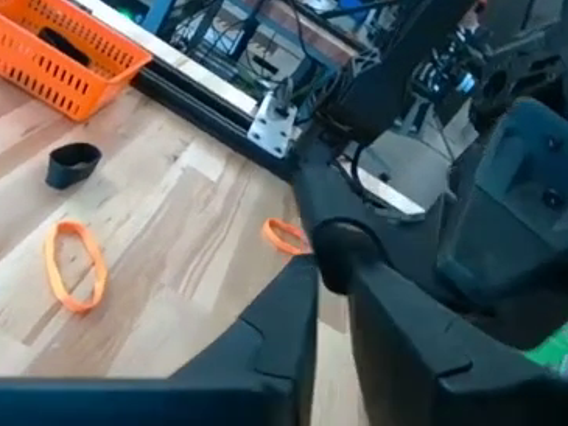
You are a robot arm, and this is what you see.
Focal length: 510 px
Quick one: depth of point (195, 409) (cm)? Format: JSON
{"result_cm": 3.6}
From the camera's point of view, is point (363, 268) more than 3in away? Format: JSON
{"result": true}
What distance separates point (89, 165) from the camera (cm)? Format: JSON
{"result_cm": 40.1}
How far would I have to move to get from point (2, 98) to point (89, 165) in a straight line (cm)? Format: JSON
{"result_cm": 10.9}
